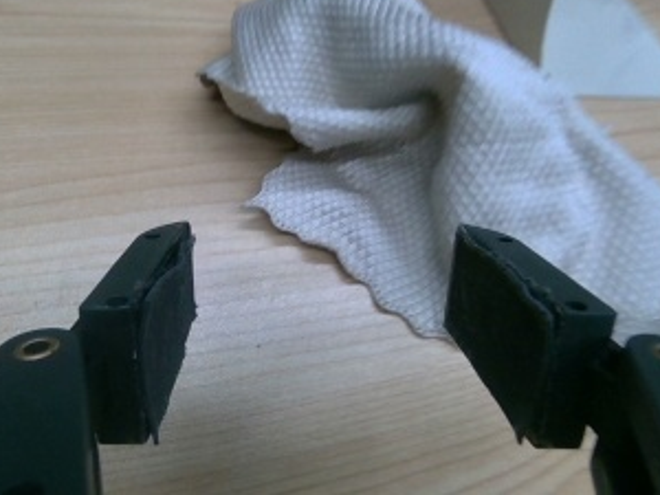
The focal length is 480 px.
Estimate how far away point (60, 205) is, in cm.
15.7
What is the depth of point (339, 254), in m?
0.16
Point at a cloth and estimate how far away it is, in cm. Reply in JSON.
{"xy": [471, 152], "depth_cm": 14.2}
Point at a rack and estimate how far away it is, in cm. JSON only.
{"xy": [603, 34], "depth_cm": 24.6}
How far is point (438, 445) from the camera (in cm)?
12.8
